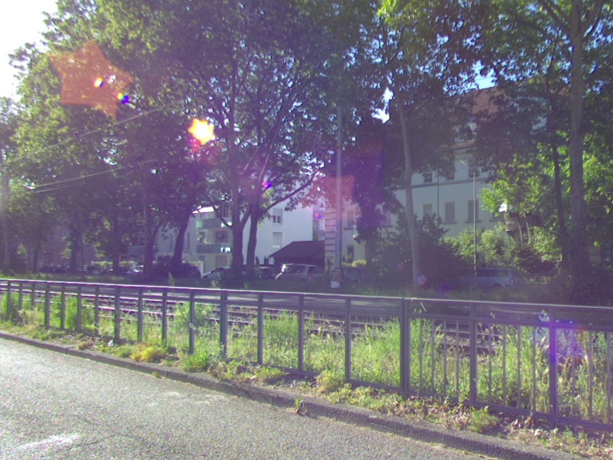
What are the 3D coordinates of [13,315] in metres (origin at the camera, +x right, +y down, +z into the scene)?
(-6.49, 1.88, 13.67)

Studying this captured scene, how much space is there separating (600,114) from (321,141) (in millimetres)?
22143

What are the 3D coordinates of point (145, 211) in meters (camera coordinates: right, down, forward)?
(-11.08, -1.25, 41.82)

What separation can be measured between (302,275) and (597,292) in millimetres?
23104

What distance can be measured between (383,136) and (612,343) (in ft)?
77.7

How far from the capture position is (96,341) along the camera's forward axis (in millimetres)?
9744

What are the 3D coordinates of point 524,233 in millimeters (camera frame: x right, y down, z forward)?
(16546, 264, 42254)

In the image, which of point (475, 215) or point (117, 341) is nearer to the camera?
point (117, 341)

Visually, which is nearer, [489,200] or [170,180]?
[489,200]

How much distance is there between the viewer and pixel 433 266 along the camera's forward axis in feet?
89.3

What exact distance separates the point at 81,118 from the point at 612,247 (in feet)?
118

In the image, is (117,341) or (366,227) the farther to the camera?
(366,227)

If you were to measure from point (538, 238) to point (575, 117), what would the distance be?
18664 millimetres

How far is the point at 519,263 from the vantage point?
38992 mm

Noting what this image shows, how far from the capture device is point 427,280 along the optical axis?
27.5 meters

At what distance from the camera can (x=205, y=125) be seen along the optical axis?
3551 centimetres

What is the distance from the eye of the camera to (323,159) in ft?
136

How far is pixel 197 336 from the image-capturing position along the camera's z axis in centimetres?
989

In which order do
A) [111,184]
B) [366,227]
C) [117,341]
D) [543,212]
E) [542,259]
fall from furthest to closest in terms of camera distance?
[111,184], [543,212], [542,259], [366,227], [117,341]

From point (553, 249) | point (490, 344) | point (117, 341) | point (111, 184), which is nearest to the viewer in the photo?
point (117, 341)

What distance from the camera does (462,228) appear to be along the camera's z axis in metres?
46.3

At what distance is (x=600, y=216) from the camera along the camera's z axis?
1314 inches

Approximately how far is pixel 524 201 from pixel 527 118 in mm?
22154
